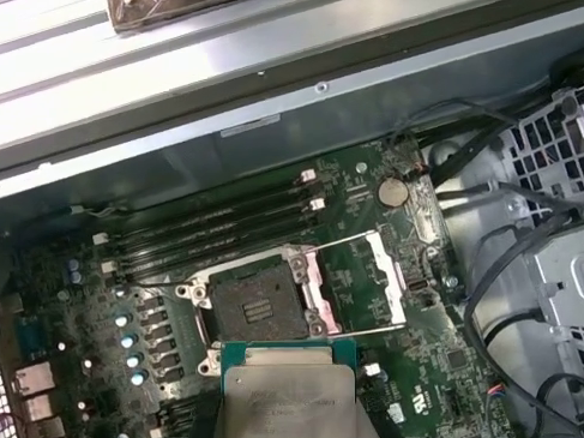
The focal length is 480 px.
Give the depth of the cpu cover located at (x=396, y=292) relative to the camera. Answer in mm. 332
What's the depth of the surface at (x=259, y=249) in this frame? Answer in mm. 331
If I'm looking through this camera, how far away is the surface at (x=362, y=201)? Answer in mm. 339
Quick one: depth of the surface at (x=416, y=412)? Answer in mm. 326
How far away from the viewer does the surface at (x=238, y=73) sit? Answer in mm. 371
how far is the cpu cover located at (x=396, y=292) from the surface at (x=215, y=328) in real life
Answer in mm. 127
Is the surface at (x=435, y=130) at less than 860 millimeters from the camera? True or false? true
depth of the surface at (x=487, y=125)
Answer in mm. 360
